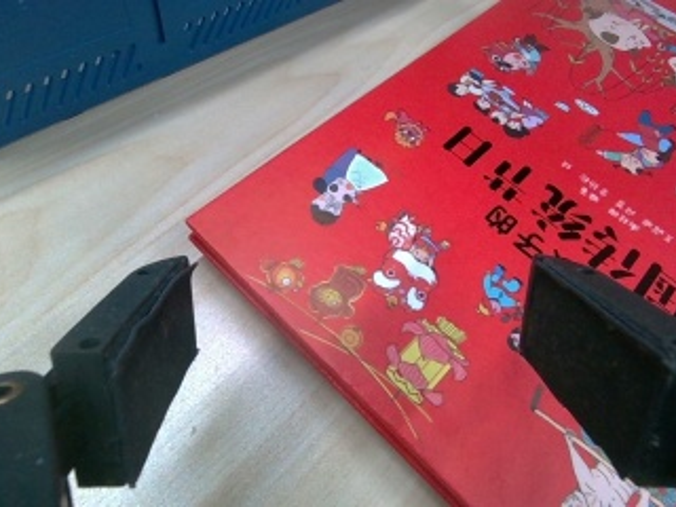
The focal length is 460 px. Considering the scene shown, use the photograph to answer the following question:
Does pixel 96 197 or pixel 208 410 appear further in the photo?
pixel 96 197

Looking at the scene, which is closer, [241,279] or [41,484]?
[41,484]

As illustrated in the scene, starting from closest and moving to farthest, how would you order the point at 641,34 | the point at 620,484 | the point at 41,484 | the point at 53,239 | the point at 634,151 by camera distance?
1. the point at 41,484
2. the point at 620,484
3. the point at 53,239
4. the point at 634,151
5. the point at 641,34

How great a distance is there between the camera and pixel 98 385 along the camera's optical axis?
0.060 meters

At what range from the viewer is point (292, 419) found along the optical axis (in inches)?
5.27

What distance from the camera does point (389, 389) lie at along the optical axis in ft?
0.400

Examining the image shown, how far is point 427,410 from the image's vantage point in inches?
4.75

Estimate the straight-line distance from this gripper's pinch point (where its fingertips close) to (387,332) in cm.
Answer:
2.3

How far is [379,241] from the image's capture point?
0.141 meters

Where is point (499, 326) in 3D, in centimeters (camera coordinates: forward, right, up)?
(13.3, 4.6, -2.1)

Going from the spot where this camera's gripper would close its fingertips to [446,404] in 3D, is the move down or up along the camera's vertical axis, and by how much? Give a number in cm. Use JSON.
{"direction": "down", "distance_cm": 3.2}

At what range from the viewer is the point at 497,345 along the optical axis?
0.429 feet

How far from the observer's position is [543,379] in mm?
93

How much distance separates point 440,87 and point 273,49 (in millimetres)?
83

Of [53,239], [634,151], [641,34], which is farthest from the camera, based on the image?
[641,34]

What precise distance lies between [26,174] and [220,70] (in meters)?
0.089

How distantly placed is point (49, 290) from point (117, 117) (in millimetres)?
75

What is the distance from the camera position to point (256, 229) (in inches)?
5.40

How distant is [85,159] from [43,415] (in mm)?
138

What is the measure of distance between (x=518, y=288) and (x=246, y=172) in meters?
0.104

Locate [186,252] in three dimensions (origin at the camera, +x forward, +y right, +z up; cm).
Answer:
(15.4, -5.2, 0.0)

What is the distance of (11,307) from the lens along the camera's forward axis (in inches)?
5.39

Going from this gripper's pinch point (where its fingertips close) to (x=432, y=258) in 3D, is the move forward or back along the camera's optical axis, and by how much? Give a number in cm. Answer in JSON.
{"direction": "forward", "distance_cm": 2.7}

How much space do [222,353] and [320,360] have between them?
34 mm

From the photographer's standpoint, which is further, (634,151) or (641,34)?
(641,34)

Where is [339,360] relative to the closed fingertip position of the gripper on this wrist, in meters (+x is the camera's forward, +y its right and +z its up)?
(0.010, -0.003, -0.021)

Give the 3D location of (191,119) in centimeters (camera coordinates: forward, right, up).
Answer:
(18.2, -5.9, 5.4)
